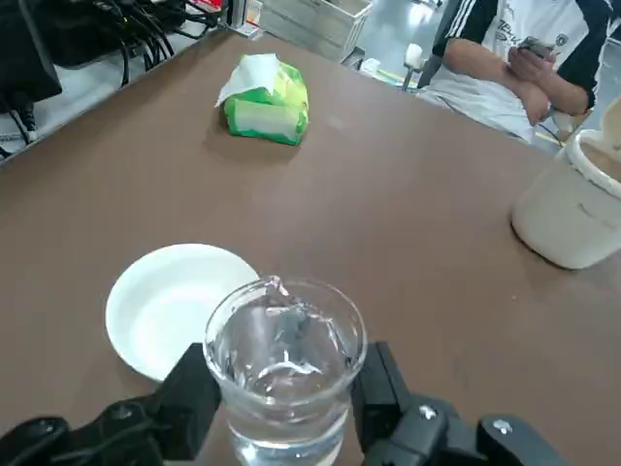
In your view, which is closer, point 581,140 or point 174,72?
point 581,140

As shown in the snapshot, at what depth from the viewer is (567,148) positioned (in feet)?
1.516

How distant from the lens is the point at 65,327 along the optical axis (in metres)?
0.298

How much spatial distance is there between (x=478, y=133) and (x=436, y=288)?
1.364 ft

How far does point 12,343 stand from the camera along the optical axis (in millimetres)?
281

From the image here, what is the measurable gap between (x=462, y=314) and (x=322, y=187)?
0.741 feet

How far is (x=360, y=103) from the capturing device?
0.659 m

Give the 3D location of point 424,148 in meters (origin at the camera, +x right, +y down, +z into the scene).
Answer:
(0.183, -0.147, 0.619)

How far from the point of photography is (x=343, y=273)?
1.331 feet

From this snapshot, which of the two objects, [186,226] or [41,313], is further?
[186,226]

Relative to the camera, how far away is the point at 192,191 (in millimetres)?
425

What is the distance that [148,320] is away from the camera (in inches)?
11.85

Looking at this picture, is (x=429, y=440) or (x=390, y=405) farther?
(x=390, y=405)

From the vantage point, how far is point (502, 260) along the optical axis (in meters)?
0.487

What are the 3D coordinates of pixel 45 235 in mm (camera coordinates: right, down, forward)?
(-248, -1, 344)

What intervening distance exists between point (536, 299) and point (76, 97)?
2.097ft

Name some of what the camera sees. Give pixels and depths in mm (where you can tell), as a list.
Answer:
- white bowl (172,306): 314 mm
- measuring cup (286,362)

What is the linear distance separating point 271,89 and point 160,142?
152 mm
